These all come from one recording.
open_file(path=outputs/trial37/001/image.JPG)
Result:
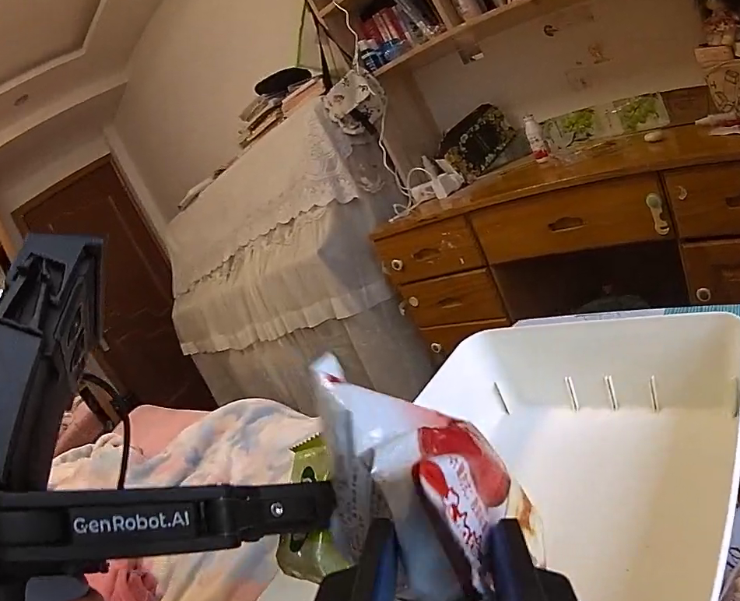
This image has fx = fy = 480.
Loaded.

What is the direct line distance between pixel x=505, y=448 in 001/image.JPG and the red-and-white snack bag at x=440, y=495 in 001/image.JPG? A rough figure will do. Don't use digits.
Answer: Thirty-two centimetres
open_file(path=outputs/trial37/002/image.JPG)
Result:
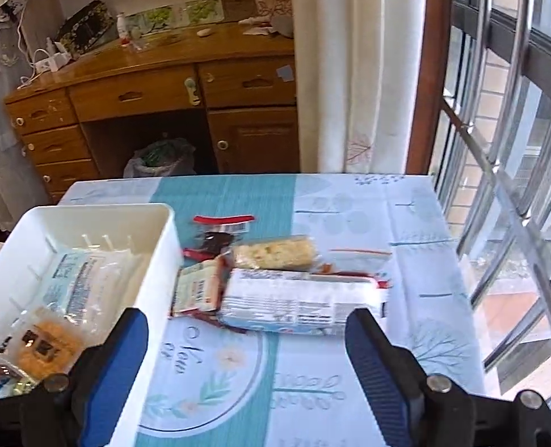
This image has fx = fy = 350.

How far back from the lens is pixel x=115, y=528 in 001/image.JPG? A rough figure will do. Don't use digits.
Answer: Ten centimetres
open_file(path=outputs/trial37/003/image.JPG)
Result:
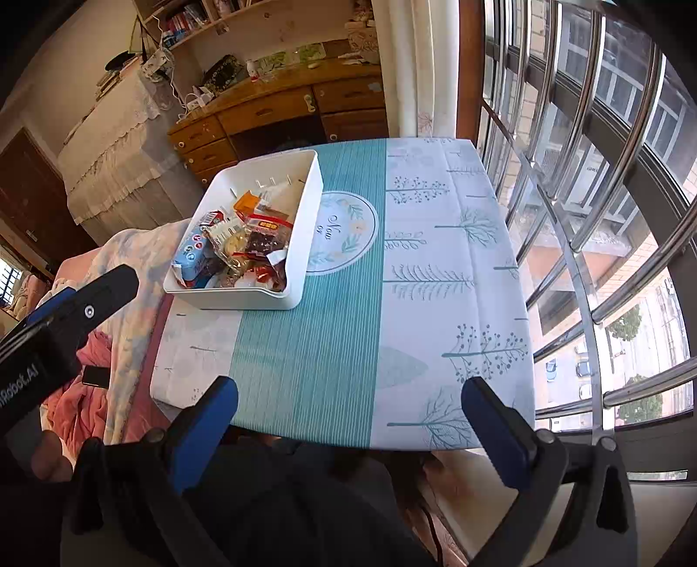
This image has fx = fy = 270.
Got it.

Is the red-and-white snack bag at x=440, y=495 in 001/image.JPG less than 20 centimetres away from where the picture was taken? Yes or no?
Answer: Yes
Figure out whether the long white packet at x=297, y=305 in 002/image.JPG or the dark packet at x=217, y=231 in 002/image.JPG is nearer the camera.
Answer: The long white packet
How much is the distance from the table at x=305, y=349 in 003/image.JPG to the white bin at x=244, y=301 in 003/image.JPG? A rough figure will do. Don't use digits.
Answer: Twelve centimetres
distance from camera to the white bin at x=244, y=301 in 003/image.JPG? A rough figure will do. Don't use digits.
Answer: Thirty-eight centimetres
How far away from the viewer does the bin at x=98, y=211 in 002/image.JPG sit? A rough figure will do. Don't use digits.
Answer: Forty-one centimetres
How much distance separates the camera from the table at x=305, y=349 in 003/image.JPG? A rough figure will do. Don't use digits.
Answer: Thirty-eight centimetres
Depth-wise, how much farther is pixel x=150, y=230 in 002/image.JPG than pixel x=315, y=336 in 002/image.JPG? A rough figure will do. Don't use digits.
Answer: Seven centimetres
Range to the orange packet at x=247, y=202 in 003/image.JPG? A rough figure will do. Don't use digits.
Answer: Forty-seven centimetres
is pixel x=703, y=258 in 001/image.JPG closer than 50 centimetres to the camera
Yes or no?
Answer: No
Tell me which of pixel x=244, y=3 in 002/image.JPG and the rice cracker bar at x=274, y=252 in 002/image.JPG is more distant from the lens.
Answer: Pixel x=244, y=3 in 002/image.JPG
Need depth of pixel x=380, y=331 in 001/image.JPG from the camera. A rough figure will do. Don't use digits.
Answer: One hundred fifty-six centimetres
